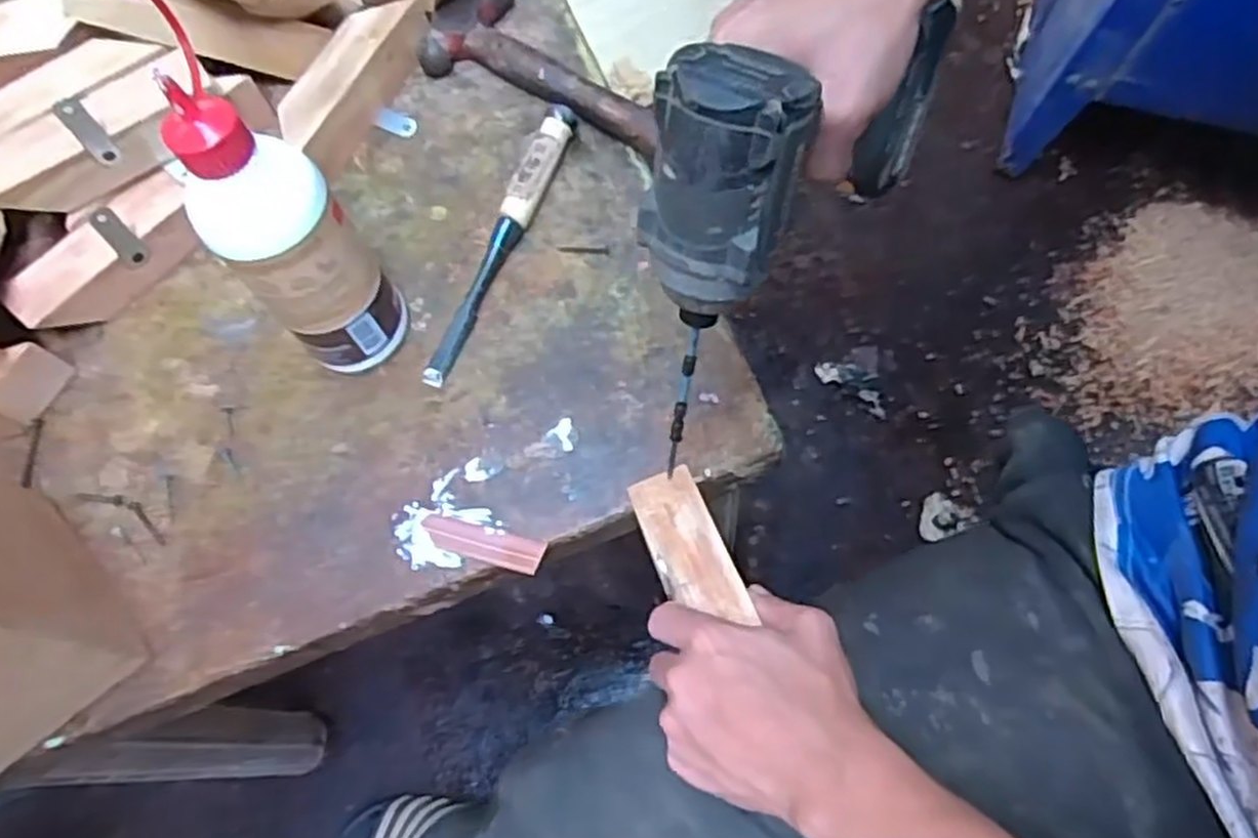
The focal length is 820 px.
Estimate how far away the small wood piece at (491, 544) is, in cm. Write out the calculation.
Opposite edges: (420, 525), (542, 561)
Physical size ~ 7.7 cm
Apparent size = sqrt((542 - 420)**2 + (561 - 525)**2) = 127 px
Distance = focal length * physical size / apparent size = 820 * 7.7 / 127 = 49.7 cm
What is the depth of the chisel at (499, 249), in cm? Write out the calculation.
Opposite edges: (565, 108), (434, 388)
Physical size ~ 20.7 cm
Apparent size = sqrt((565 - 434)**2 + (388 - 108)**2) = 309 px
Distance = focal length * physical size / apparent size = 820 * 20.7 / 309 = 54.9 cm
